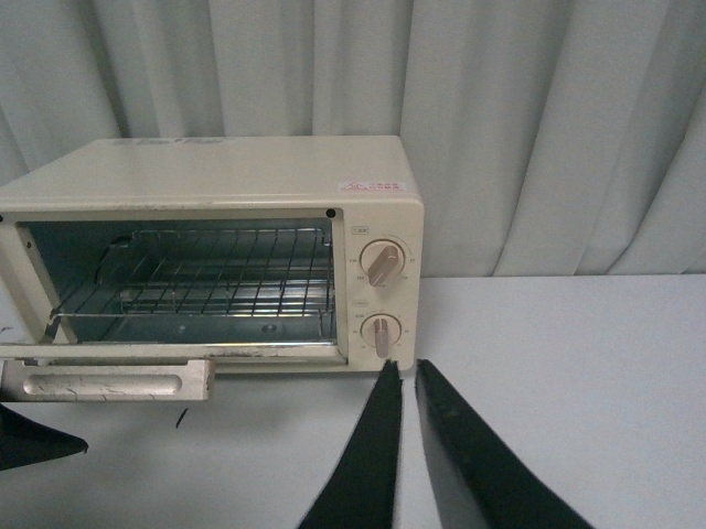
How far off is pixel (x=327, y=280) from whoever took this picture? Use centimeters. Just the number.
53.0
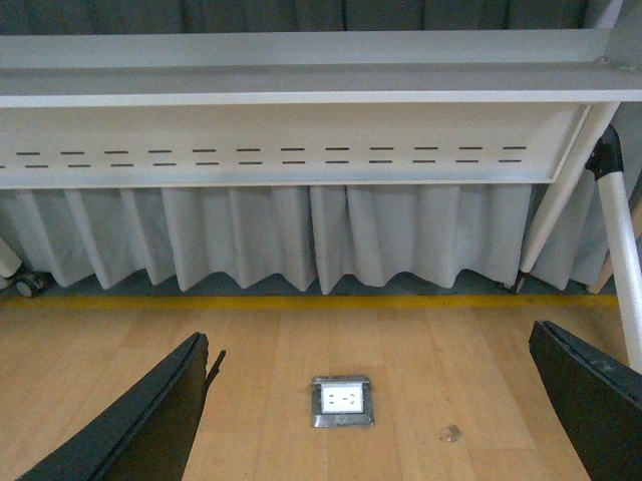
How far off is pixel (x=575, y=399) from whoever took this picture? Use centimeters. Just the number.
8.4
